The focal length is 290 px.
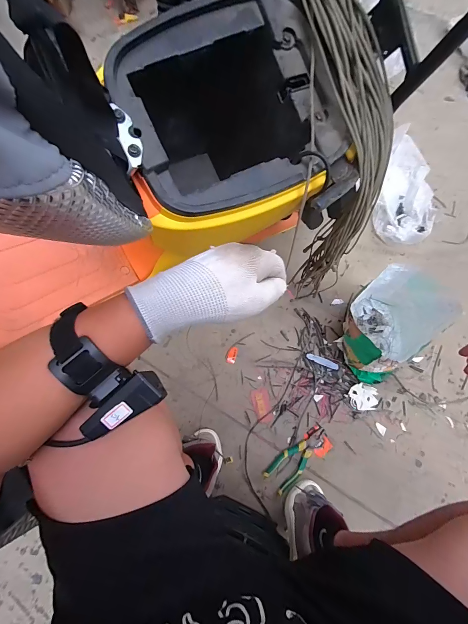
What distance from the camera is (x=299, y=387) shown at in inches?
32.47

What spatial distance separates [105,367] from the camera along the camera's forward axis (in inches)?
9.38

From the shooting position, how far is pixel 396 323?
0.840m

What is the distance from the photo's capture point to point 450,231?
101.6 cm

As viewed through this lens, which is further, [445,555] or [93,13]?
[93,13]

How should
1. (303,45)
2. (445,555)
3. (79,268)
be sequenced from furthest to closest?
(79,268), (303,45), (445,555)

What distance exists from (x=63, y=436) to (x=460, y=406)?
98.6 cm

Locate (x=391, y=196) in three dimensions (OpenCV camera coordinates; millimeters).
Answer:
(550, -403, 1015)

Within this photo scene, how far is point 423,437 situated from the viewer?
78.9 cm

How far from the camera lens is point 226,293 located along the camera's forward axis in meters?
0.248

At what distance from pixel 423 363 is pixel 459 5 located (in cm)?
177.9

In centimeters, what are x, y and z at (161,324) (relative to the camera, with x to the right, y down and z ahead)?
(-6.0, 1.0, 23.9)

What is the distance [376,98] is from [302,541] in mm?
762

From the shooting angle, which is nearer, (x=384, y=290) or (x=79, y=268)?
(x=79, y=268)

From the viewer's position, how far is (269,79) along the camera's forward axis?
0.423m

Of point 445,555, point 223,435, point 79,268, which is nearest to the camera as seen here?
point 445,555

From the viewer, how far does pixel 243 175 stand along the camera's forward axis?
39.0 cm

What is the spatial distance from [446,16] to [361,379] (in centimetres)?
177.1

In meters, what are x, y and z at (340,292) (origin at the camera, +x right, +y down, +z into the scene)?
(0.343, -0.062, 0.932)

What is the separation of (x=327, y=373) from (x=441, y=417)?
1.094 feet

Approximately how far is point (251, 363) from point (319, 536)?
418 mm

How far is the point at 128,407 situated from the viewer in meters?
0.246

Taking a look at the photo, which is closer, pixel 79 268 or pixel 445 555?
pixel 445 555
